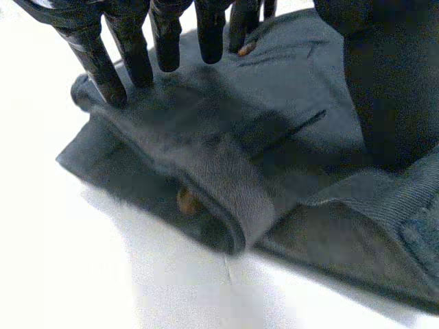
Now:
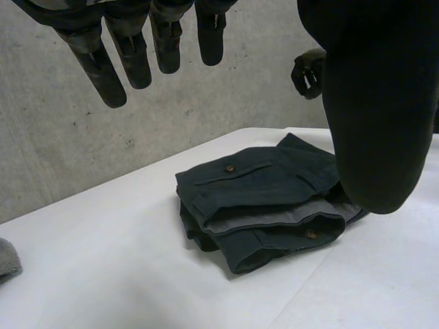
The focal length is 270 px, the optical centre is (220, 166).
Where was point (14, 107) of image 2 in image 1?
out of view
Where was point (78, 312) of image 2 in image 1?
out of view
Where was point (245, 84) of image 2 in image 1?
out of view
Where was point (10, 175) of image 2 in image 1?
out of view
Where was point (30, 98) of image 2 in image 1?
out of view
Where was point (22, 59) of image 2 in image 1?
out of view
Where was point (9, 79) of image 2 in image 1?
out of view
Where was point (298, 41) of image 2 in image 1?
out of view
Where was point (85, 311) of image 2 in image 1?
out of view
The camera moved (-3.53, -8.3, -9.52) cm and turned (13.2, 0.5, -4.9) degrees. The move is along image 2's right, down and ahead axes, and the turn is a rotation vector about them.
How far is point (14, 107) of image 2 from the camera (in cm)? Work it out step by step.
Match in image 1: out of view, so can't triangulate
Estimated depth ~ 51.8 cm
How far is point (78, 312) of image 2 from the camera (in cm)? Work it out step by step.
Match in image 1: out of view, so can't triangulate
Estimated depth ~ 27.3 cm
